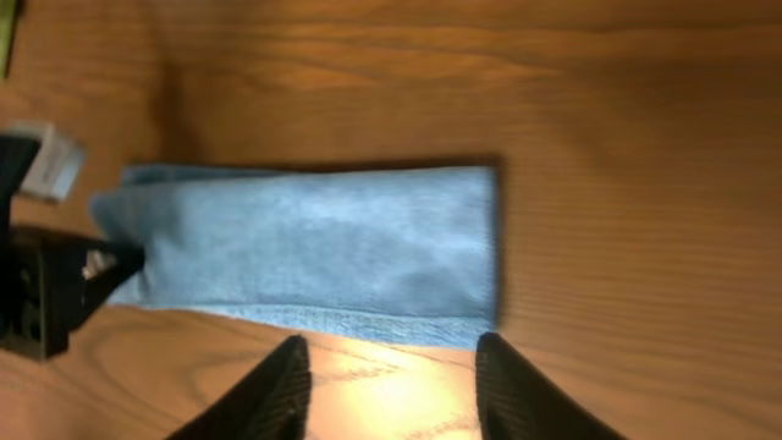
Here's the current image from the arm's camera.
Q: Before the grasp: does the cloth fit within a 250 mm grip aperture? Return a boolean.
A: true
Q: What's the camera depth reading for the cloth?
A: ~254 mm
